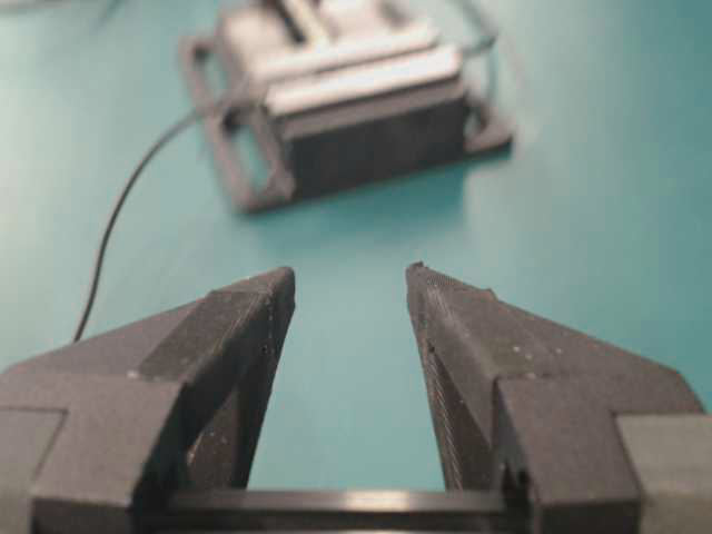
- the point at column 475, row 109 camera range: 429 mm.
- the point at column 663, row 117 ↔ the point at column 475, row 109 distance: 109 mm.
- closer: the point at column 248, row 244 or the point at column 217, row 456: The point at column 217, row 456.
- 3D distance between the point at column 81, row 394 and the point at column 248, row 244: 294 mm.
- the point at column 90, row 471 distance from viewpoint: 68 mm.
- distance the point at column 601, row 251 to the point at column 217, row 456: 276 mm.
